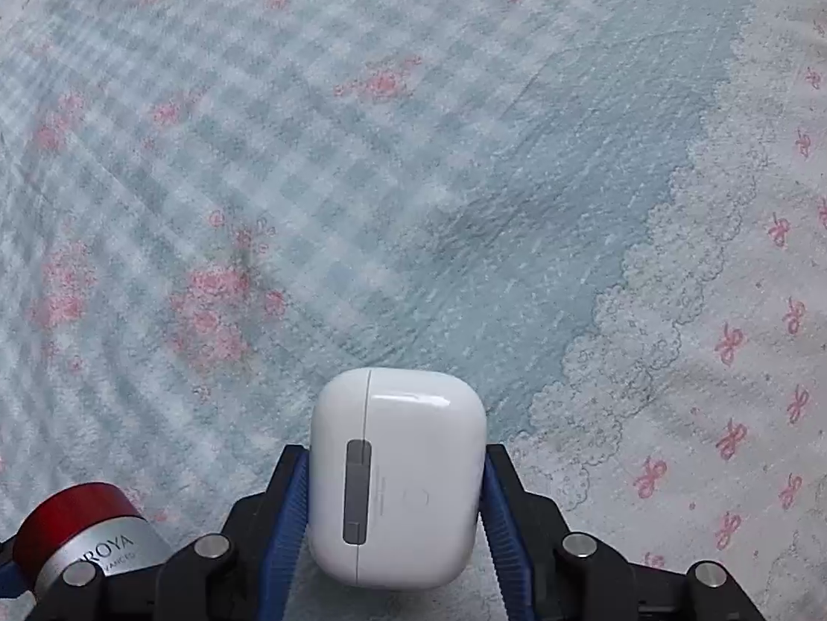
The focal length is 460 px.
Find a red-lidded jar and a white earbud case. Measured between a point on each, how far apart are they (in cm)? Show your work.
Red-lidded jar: at (89, 521), depth ≈ 10.8 cm
White earbud case: at (395, 437), depth ≈ 10.3 cm
Offset across the image ≈ 9.7 cm
Depth offset = 10.8 − 10.3 = 0.5 cm
Distance = √(offset across the image² + depth offset²) = √(9.7² + 0.5²) = 9.7 cm
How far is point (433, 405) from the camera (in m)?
0.104
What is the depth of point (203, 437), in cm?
16.7
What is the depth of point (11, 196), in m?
0.186
